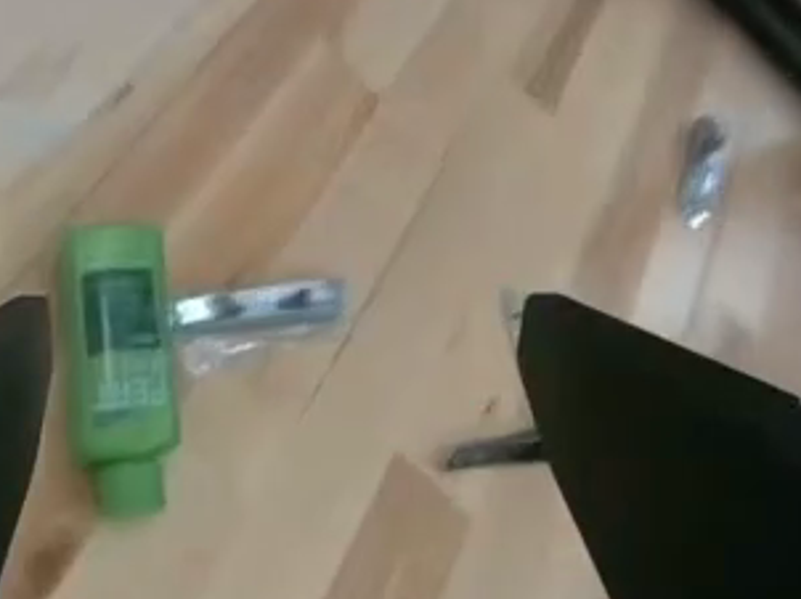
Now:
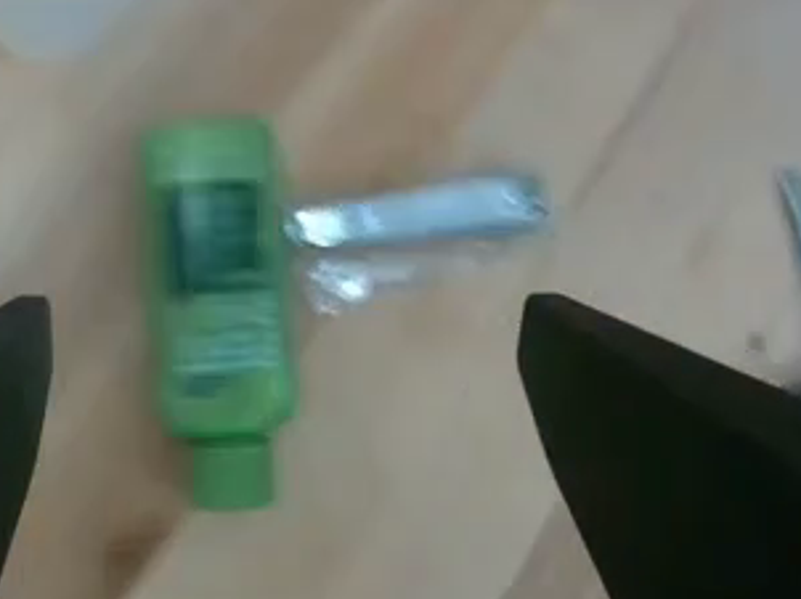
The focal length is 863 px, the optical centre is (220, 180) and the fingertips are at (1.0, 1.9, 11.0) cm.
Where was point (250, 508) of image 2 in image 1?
[146, 514]
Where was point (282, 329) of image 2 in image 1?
[169, 380]
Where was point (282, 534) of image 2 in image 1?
[167, 540]
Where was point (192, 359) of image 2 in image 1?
[104, 399]
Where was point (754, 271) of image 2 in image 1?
[487, 358]
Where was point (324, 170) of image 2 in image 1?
[191, 274]
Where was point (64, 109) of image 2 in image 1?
[4, 217]
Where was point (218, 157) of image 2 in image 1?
[124, 251]
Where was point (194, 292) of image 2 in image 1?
[107, 349]
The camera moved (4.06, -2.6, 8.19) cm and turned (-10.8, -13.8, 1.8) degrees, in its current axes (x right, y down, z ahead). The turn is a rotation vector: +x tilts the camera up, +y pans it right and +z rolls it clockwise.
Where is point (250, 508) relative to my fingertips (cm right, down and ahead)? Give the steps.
Same point in image 1: (146, 514)
Lens distortion: small
Without the rotation = (146, 514) rotated by (10.8, 13.8, -1.8) degrees = (362, 338)
Parallax in y = 338 − 508 = -170 px
Pixels from centre = 338 − 180 = 158 px
Depth = (focal length × move down − pixels from centre × move ahead) / parallax = (863 × (-2.6) − 158 × 8.19) / (-170) = (-2243.8 − 1294.02) / (-170) = -3537.82 / (-170) = 20.8 cm
Right of the camera = (x − centre x) × depth / focal length = (250 − 220) × 20.8 / 863 = 0.7 cm
Down from the camera = (y − centre y) × depth / focal length = (508 − 180) × 20.8 / 863 = 7.9 cm
Offset = (right, down, depth) − fingertips = (0.7, 7.9, 20.8) − (1.0, 1.9, 11.0) = (-0.3, 6.0, 9.8) cm
Would closing now pinch that exact spot? no
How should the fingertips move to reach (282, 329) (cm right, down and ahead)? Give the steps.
Same point in image 1: (169, 380)
Lens distortion: small
Without the rotation = (169, 380) rotated by (10.8, 13.8, -1.8) degrees = (382, 213)
Parallax in y = 213 − 329 = -116 px
Pixels from centre = 213 − 180 = 33 px
Depth = (focal length × move down − pixels from centre × move ahead) / parallax = (863 × (-2.6) − 33 × 8.19) / (-116) = (-2243.8 − 270.27) / (-116) = -2514.07 / (-116) = 21.7 cm
Right of the camera = (x − centre x) × depth / focal length = (282 − 220) × 21.7 / 863 = 1.6 cm
Down from the camera = (y − centre y) × depth / focal length = (329 − 180) × 21.7 / 863 = 3.7 cm
Offset = (right, down, depth) − fingertips = (1.6, 3.7, 21.7) − (1.0, 1.9, 11.0) = (0.6, 1.8, 10.7) cm
Would closing now pinch that exact spot? no
